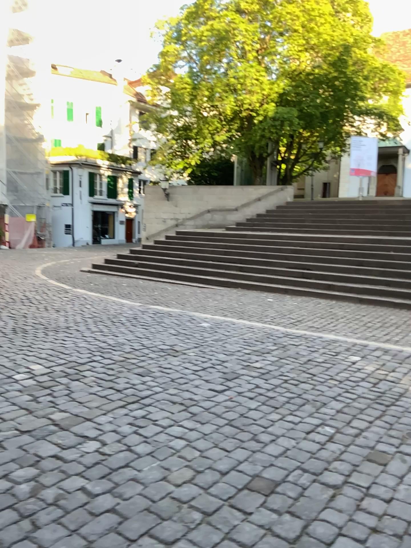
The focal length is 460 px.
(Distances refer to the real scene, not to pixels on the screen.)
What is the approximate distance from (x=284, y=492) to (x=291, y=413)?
3.56 ft

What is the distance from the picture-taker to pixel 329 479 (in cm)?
238

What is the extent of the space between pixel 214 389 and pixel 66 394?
117cm

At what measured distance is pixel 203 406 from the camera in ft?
11.0

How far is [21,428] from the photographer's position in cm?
289

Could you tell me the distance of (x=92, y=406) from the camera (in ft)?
10.8

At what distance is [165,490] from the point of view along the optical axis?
7.32ft

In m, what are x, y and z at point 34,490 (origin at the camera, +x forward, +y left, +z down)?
(2.18, 0.82, 1.06)

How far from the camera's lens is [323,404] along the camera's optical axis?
3.51 metres

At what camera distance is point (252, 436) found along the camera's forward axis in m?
2.88

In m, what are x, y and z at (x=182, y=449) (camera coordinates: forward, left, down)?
(2.66, 0.13, 1.06)

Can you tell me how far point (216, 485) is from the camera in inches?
90.0

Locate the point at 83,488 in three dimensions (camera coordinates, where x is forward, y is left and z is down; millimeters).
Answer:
(2215, 589, 1070)

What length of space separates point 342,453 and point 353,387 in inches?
53.9

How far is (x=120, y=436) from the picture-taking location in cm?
281
